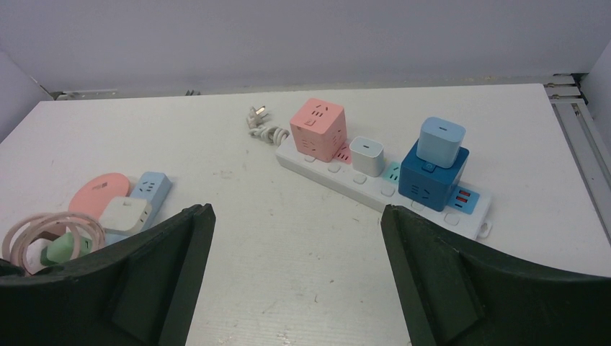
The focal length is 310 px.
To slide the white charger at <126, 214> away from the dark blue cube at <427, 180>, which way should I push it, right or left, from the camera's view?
Left.
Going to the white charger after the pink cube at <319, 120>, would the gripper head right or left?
Left.
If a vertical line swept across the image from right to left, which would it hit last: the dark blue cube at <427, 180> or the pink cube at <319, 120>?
The pink cube.
